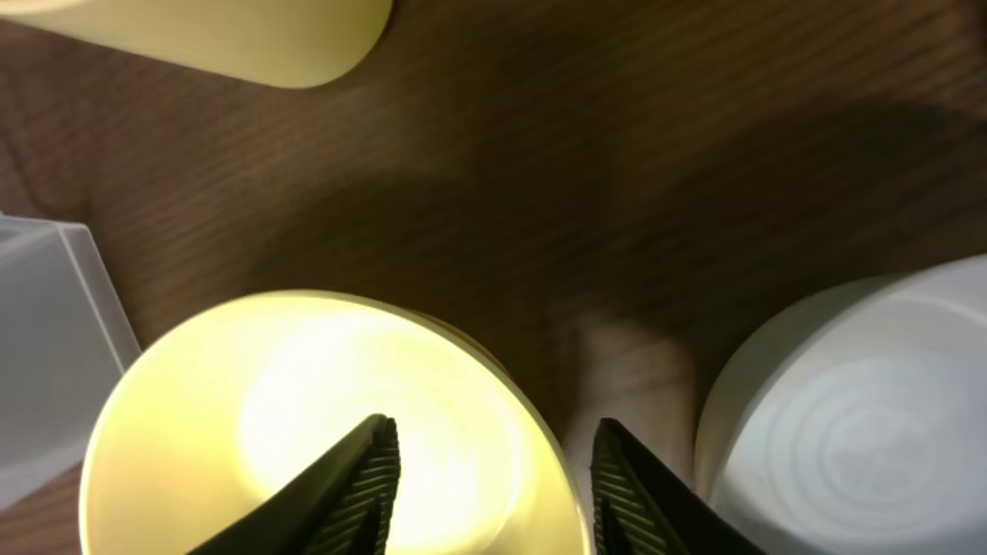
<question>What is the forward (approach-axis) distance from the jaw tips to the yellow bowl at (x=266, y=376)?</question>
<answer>Around 4.6 centimeters.</answer>
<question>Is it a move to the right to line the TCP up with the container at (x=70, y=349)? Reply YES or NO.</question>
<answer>NO.</answer>
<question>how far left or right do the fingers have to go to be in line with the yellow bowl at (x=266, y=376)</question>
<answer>Left 6.4 centimeters.</answer>
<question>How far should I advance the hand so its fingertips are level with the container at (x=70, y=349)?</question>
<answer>Around 6.7 centimeters.</answer>
